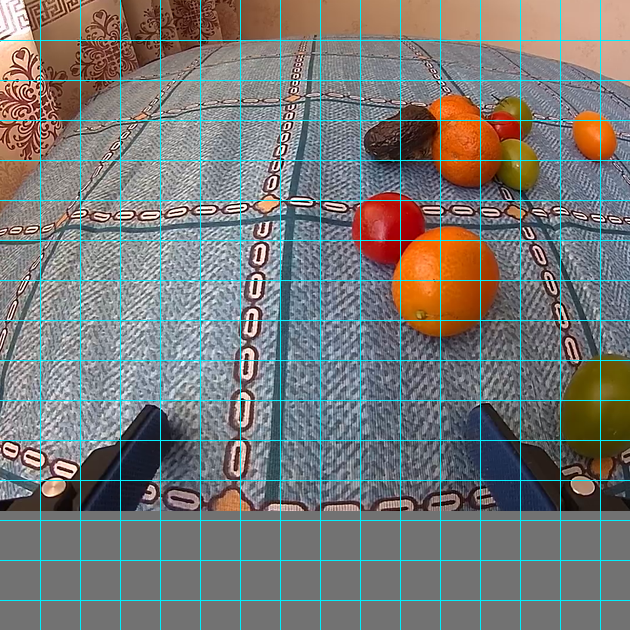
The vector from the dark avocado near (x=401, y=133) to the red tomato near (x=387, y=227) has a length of 0.064 m.
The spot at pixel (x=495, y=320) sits 0.129 m from the camera.
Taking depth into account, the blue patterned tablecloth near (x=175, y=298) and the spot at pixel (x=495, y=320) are 0.127 m apart.
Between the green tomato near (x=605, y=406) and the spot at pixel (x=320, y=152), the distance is 0.183 m.
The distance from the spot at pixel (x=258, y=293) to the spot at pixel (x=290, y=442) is 0.058 m.
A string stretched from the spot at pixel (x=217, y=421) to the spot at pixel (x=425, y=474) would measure 0.068 m.
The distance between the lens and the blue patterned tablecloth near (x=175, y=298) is 0.139 m.
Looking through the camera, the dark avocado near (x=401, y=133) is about 0.172 m away.
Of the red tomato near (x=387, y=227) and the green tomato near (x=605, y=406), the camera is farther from the red tomato.
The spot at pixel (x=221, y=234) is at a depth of 0.163 m.
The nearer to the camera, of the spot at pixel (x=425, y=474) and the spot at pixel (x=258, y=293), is the spot at pixel (x=425, y=474).
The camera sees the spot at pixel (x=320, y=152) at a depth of 0.205 m.
